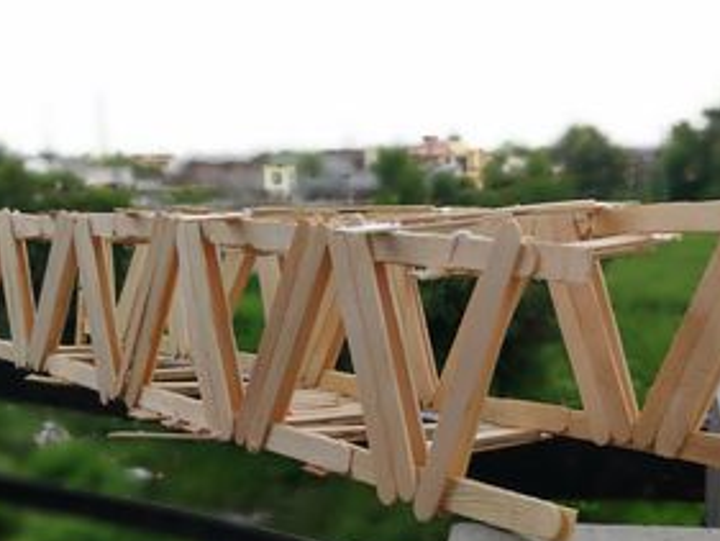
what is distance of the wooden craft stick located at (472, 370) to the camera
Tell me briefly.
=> The depth of the wooden craft stick located at (472, 370) is 67.1 centimetres.
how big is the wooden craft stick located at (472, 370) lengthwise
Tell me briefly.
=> In real life, the wooden craft stick located at (472, 370) is about 11.8 centimetres long.
